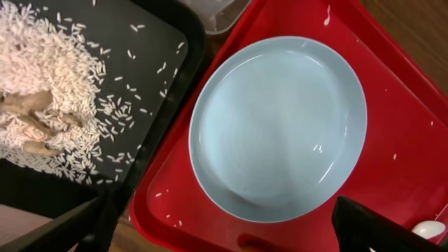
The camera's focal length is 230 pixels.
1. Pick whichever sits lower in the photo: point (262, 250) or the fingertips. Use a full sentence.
In the photo, point (262, 250) appears lower than the fingertips.
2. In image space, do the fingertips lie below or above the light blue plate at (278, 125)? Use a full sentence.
In the shot, the fingertips are below the light blue plate at (278, 125).
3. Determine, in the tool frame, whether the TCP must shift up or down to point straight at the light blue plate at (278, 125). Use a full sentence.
In the gripper's frame, the vertical direction toward the light blue plate at (278, 125) is down.
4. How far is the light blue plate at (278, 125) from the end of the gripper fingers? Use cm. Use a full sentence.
The light blue plate is located 15.7 cm from the end effector's fingertips.
